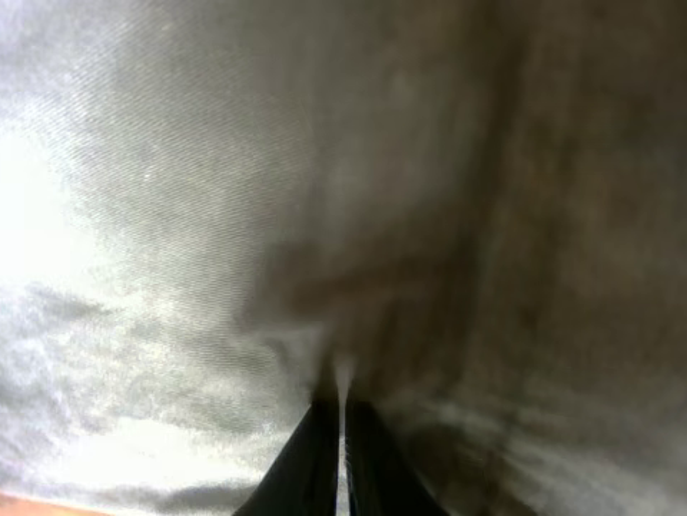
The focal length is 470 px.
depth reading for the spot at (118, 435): 11.9 centimetres.
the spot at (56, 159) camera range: 10.0 centimetres.
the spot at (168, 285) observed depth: 10.6 centimetres.
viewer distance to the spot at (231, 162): 9.5 centimetres.
